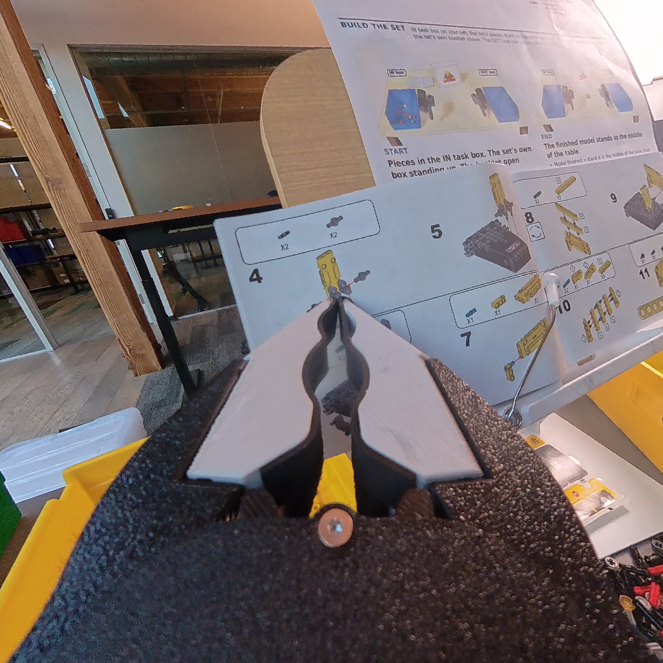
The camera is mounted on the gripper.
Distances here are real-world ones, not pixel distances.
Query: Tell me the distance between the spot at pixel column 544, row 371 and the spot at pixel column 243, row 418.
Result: 16.4 cm
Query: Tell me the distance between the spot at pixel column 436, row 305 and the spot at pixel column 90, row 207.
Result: 245.0 cm
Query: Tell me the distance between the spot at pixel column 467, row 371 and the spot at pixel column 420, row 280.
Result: 5.4 cm
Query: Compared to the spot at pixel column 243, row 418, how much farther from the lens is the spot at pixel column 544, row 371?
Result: 8.5 cm
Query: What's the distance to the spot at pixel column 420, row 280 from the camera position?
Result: 15.7 cm
